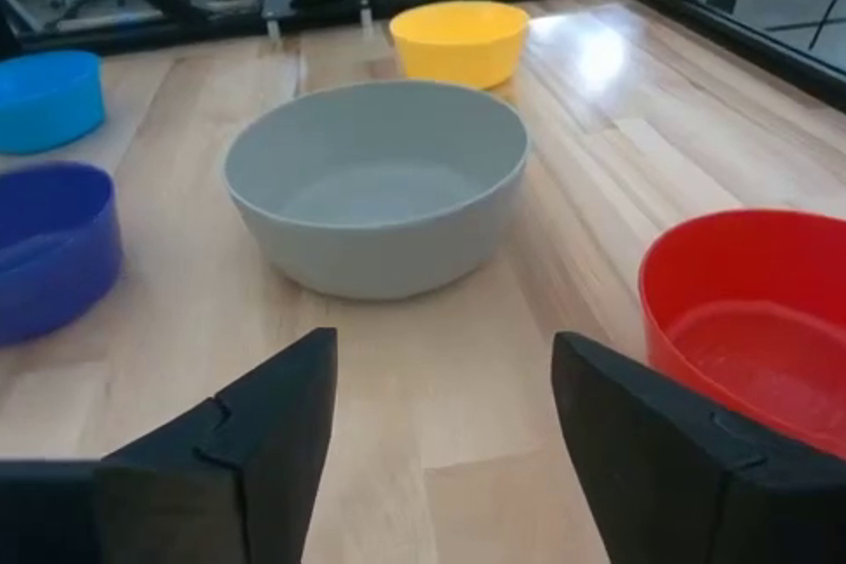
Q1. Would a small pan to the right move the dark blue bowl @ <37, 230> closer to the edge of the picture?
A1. Yes.

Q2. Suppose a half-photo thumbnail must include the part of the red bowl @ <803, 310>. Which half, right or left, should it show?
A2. Right.

